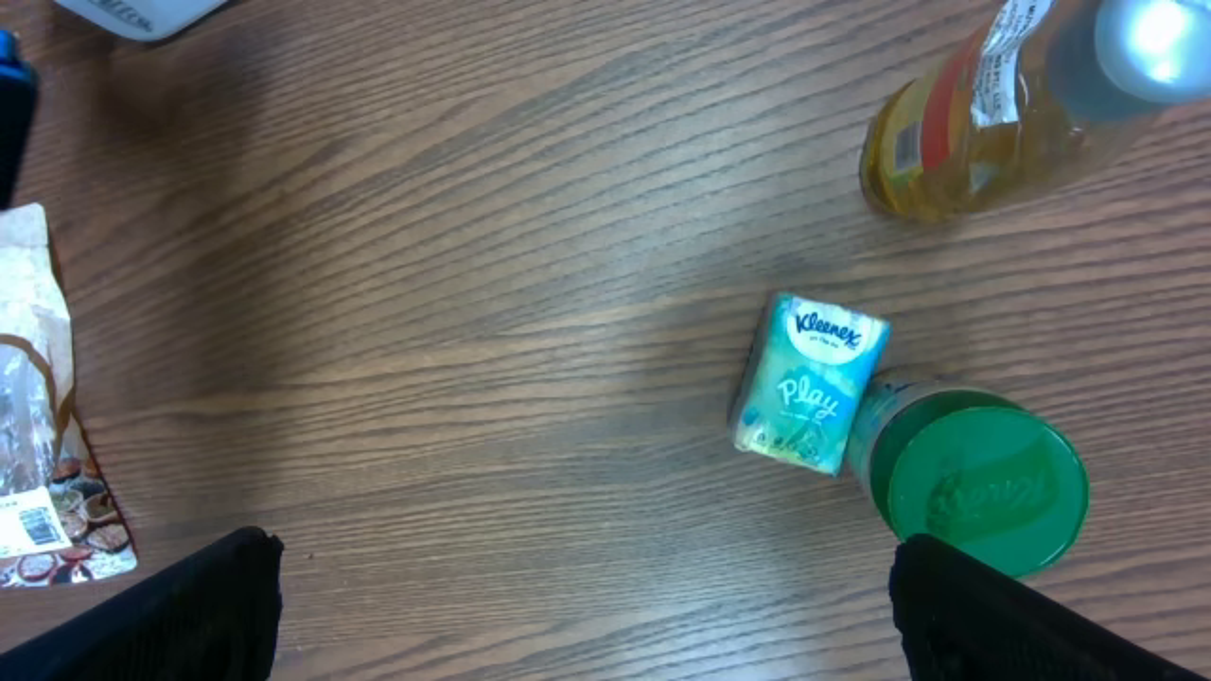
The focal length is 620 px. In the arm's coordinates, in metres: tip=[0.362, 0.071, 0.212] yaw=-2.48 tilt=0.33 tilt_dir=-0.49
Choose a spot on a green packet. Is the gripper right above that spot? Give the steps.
Green packet: pixel (818, 347)
Going straight down, the gripper lands at: (663, 353)
Error right in the image: about 0.069 m
Error up in the image: about 0.009 m
Image right, in the arm's axes = (cos(yaw), sin(yaw)) = (cos(-2.48), sin(-2.48)) = (-0.789, -0.614)
Image up, in the arm's axes = (-sin(yaw), cos(yaw)) = (0.614, -0.789)
Move = error right * image right + error up * image up = 0.069 * (-0.789, -0.614) + 0.009 * (0.614, -0.789) = (-0.049, -0.049) m
New position = tip + move = (0.362, 0.071) + (-0.049, -0.049) = (0.313, 0.022) m
Length of the move = sqrt((-0.049)^2 + (-0.049)^2) = 0.069 m
Lined up (within 0.02 m)? 0.069 >= 0.02, so no
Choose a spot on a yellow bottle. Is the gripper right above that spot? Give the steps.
Yellow bottle: pixel (1053, 86)
Going straight down, the gripper lands at: (663, 353)
Error right in the image: about 0.098 m
Error up in the image: about 0.088 m
Image right, in the arm's axes = (cos(yaw), sin(yaw)) = (cos(-2.48), sin(-2.48)) = (-0.789, -0.614)
Image up, in the arm's axes = (-sin(yaw), cos(yaw)) = (0.614, -0.789)
Move = error right * image right + error up * image up = 0.098 * (-0.789, -0.614) + 0.088 * (0.614, -0.789) = (-0.023, -0.130) m
New position = tip + move = (0.362, 0.071) + (-0.023, -0.130) = (0.339, -0.059) m
Length of the move = sqrt((-0.023)^2 + (-0.130)^2) = 0.132 m
Lined up (within 0.02 m)? 0.132 >= 0.02, so no
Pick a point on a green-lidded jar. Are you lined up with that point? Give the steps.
Green-lidded jar: pixel (969, 471)
Going straight down, the gripper lands at: (663, 353)
Error right in the image: about 0.112 m
Error up in the image: about -0.027 m
Image right, in the arm's axes = (cos(yaw), sin(yaw)) = (cos(-2.48), sin(-2.48)) = (-0.789, -0.614)
Image up, in the arm's axes = (-sin(yaw), cos(yaw)) = (0.614, -0.789)
Move = error right * image right + error up * image up = 0.112 * (-0.789, -0.614) + (-0.027) * (0.614, -0.789) = (-0.105, -0.047) m
New position = tip + move = (0.362, 0.071) + (-0.105, -0.047) = (0.257, 0.024) m
Length of the move = sqrt((-0.105)^2 + (-0.047)^2) = 0.115 m
Lined up (within 0.02 m)? 0.115 >= 0.02, so no
